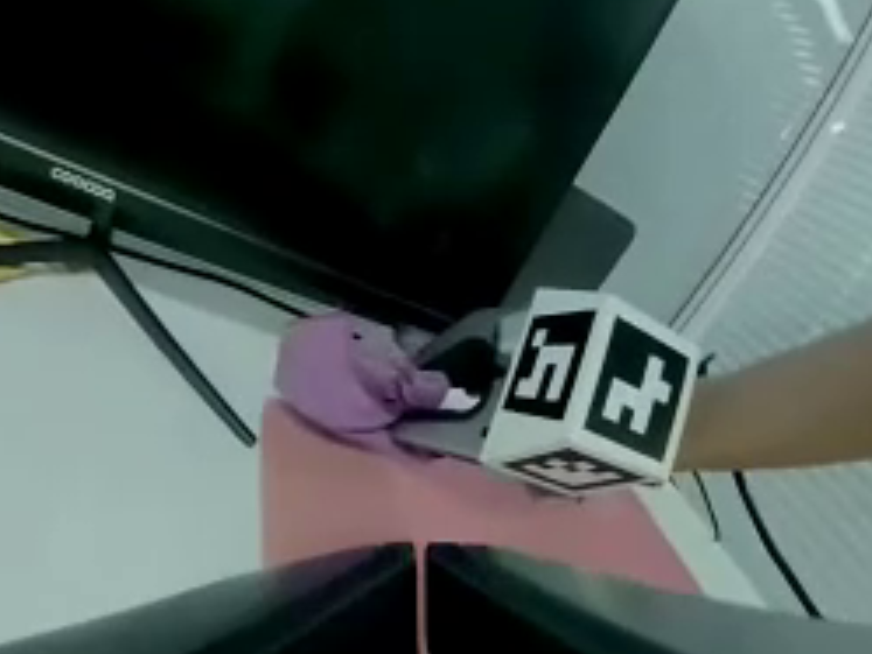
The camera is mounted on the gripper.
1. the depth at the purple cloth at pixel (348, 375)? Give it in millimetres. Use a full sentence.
The purple cloth at pixel (348, 375) sits 331 mm from the camera.
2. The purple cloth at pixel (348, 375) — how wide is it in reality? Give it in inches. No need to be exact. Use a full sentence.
The width of the purple cloth at pixel (348, 375) is 4 in.
